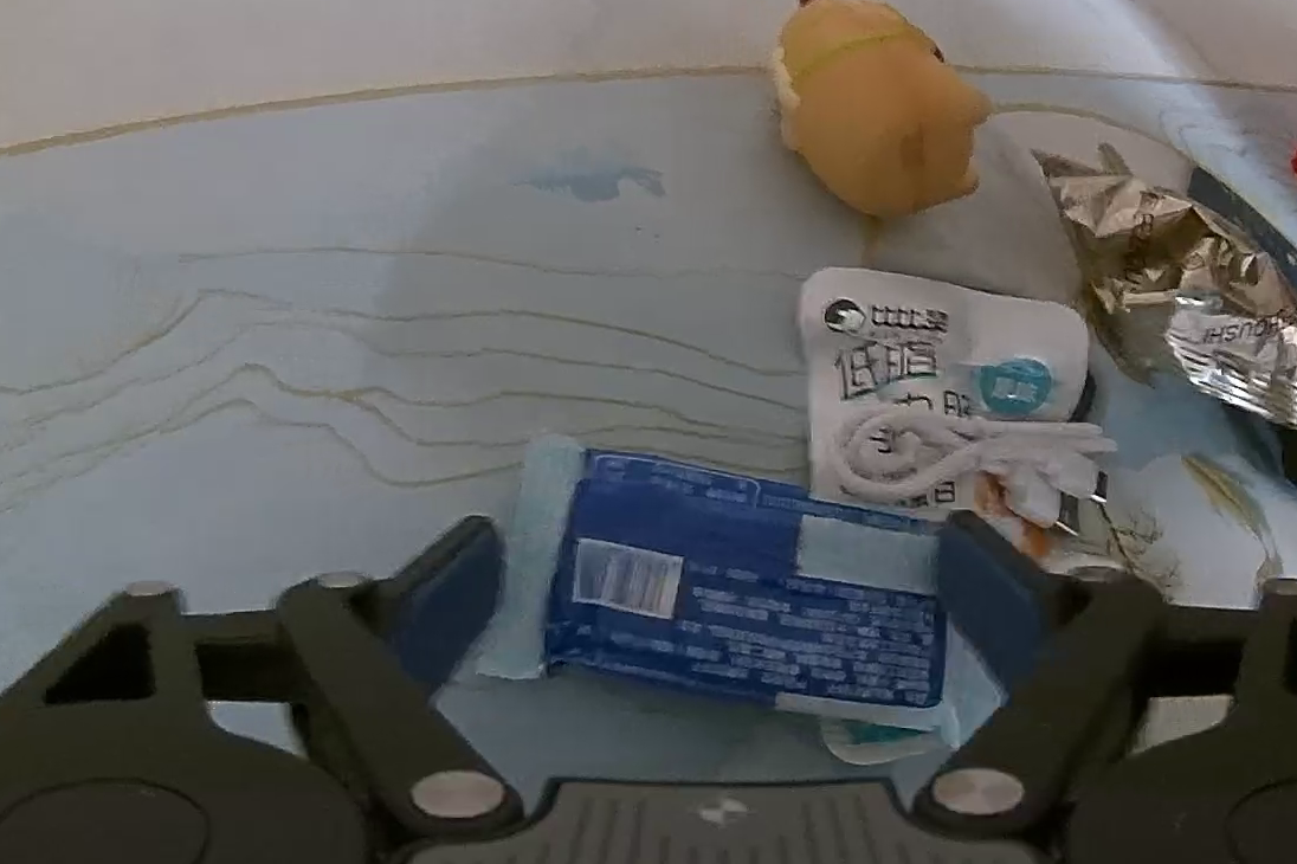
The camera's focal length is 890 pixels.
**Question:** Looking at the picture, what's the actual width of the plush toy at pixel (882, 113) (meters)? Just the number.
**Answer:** 0.05

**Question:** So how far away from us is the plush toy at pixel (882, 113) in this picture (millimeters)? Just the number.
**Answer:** 215

